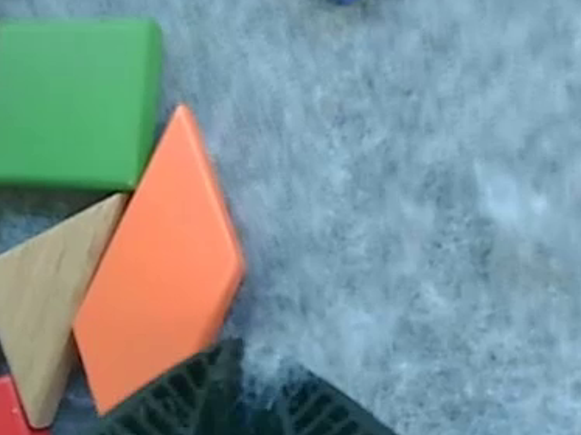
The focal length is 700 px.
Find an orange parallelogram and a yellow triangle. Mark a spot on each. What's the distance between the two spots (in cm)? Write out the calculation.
Orange parallelogram: pixel (171, 271), depth ≈ 13.3 cm
Yellow triangle: pixel (33, 286), depth ≈ 14.0 cm
Difference in the image plane ≈ 2.9 cm
Depth difference = 14.0 − 13.3 = 0.7 cm
Total distance = √(difference in the image plane² + depth difference²) = √(2.9² + 0.7²) = 3.0 cm
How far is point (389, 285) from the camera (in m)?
0.134
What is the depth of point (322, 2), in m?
0.145
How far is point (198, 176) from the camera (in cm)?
13.5
